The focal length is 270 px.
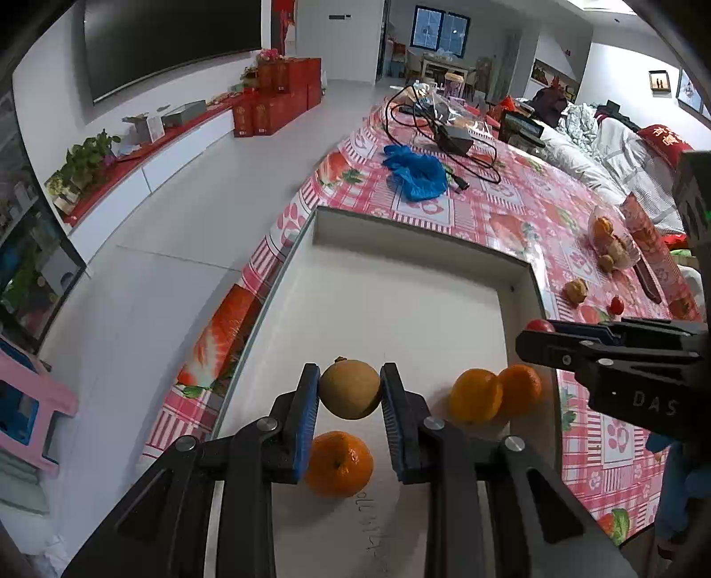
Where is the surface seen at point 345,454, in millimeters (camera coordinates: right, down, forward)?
(-1, 74, 119)

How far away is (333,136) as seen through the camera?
1781 millimetres

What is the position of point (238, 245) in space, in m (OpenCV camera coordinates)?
(-0.449, -0.236, 1.036)

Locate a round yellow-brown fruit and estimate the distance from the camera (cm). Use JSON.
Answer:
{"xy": [350, 389], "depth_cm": 9.9}

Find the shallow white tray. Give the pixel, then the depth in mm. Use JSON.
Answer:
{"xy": [400, 289], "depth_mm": 223}

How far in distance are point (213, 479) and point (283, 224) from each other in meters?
0.20

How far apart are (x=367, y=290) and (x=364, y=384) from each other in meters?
0.13

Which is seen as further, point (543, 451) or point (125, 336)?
point (125, 336)

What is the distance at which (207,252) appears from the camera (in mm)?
1003

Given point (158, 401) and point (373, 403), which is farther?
point (158, 401)

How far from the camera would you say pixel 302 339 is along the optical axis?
19.1cm

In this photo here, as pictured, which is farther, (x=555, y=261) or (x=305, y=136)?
(x=305, y=136)

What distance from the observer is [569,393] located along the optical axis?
0.574 ft

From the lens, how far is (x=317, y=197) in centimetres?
27.6

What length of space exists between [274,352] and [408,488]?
0.13m

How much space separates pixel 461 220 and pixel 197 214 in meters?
1.25

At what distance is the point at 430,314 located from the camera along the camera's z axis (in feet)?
0.69

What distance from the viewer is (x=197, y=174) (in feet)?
4.43

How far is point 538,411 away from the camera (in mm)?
153
